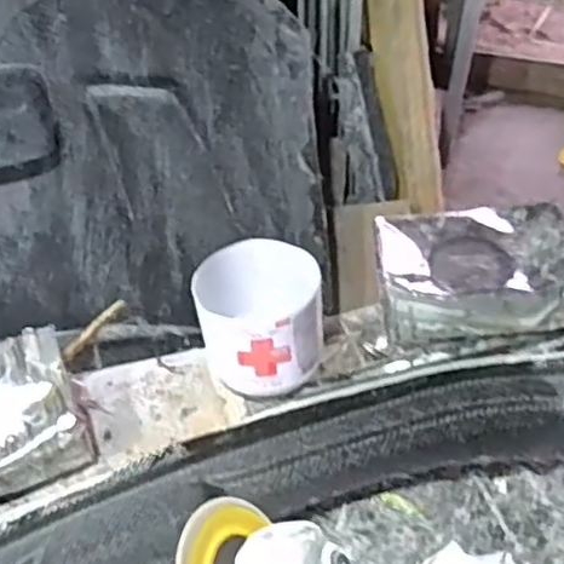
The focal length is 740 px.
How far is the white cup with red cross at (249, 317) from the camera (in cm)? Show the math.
Opposite edges: (257, 238), (257, 397)
Actual size ≈ 19.9 cm
Apparent size = 397 − 238 = 159 px
Depth = focal length × actual size / apparent size = 740 × 19.9 / 159 = 92.6 cm
